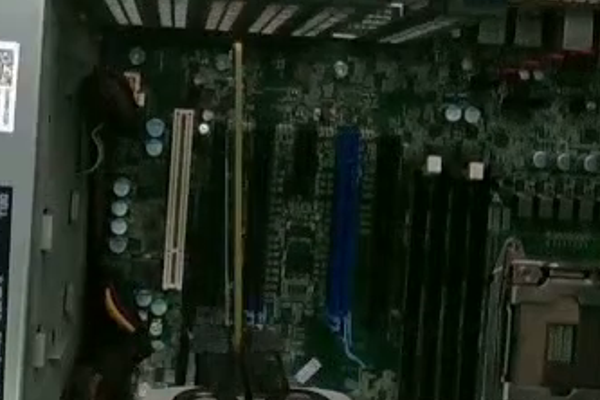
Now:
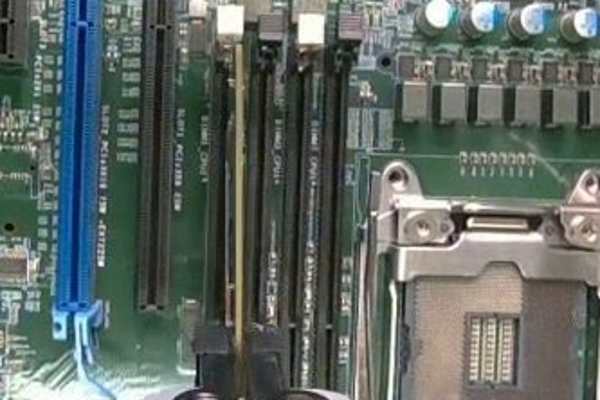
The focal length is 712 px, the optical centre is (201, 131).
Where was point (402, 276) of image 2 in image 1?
[514, 301]
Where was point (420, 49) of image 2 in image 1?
[527, 175]
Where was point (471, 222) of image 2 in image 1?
[552, 272]
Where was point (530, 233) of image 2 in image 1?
[585, 279]
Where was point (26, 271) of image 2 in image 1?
[306, 292]
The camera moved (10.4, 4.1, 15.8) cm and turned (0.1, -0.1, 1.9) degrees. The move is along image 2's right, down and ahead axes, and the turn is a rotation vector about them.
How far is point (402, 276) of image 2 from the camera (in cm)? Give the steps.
Match in image 1: (514, 301)
Lens distortion: small
Without the rotation = (514, 301) rotated by (-0.1, 0.1, -1.9) degrees = (521, 292)
Parallax in x = 521 − 402 = 119 px
Pixels from centre = 521 − 201 = 320 px
Depth = (focal length × move right − pixels from centre × move ahead) / parallax = (712 × 10.4 − 320 × 15.8) / 119 = (7404.8 − 5056) / 119 = 2348.8 / 119 = 19.7 cm
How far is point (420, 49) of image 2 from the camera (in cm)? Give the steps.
Match in image 1: (527, 175)
Lens distortion: small
Without the rotation = (527, 175) rotated by (-0.1, 0.1, -1.9) degrees = (530, 165)
Parallax in y = 165 − 49 = 116 px
Pixels from centre = 165 − 131 = 34 px
Depth = (focal length × move down − pixels from centre × move ahead) / parallax = (712 × 4.1 − 34 × 15.8) / 116 = (2919.2 − 537.2) / 116 = 2382 / 116 = 20.5 cm
